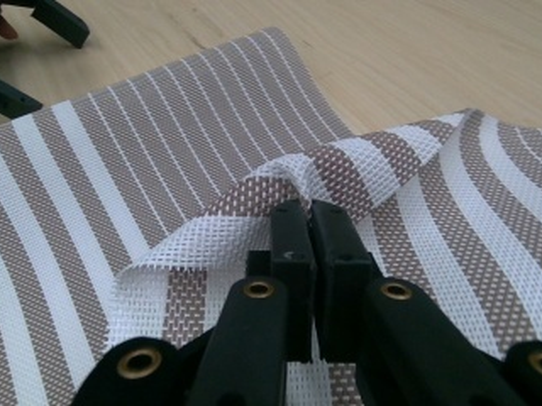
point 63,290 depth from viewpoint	7 inches.
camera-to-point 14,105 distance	10 inches.
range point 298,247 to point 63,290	6 inches.
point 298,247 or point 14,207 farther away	Point 14,207.
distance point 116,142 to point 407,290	8 inches.
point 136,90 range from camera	9 inches.
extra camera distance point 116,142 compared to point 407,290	6 inches.
